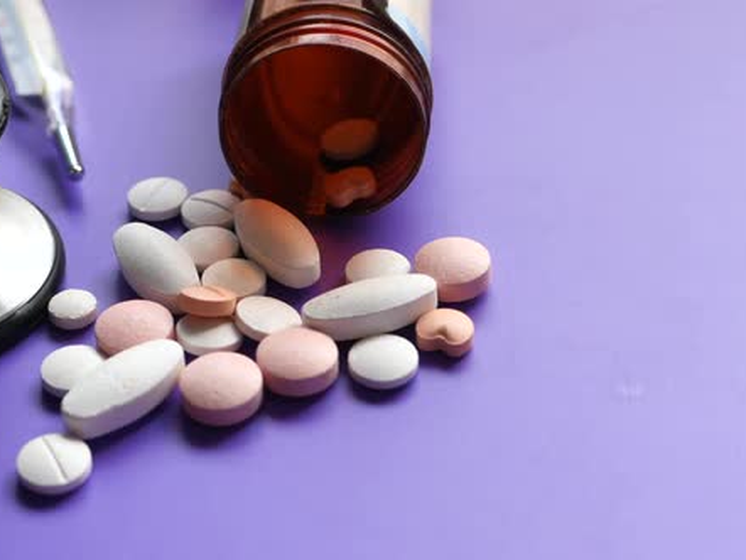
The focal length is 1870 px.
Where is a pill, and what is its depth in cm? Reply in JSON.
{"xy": [370, 306], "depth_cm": 25.6}
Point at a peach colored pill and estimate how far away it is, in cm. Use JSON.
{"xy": [221, 388], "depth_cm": 24.7}
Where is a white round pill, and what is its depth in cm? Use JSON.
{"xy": [54, 464], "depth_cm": 23.9}
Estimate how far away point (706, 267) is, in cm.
27.3
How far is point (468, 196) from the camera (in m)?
0.287
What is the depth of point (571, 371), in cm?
25.6
